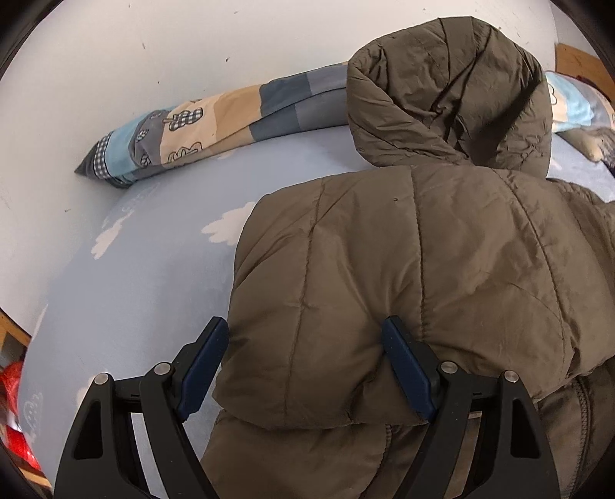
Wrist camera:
Question: Seen from the camera, which is farther off, the point at [155, 185] or the point at [200, 390]?
Answer: the point at [155, 185]

Question: Estimate the camera's range to the patchwork pillow located at [200, 127].
Answer: 46 centimeters

Question: depth check: the point at [197, 289] beyond the point at [353, 394]? Write 1 for yes and 0 for no.
Answer: 1

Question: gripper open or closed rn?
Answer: It's open, with the two blue-tipped fingers apart.

Question: What's the camera-distance offset of the point at [188, 238] beyond the point at [261, 454]?
Answer: 21 centimeters

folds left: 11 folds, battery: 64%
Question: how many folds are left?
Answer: There are 11 folds left.

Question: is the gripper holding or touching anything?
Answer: It isn't clearly holding anything, though the right fingertip looks to be up against the brown padded fabric.

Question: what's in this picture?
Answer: A folded brown puffy garment lies on a light blue-grey sheet with white cloud shapes, with a patchwork bolster along the white wall behind it and a gripper in front.

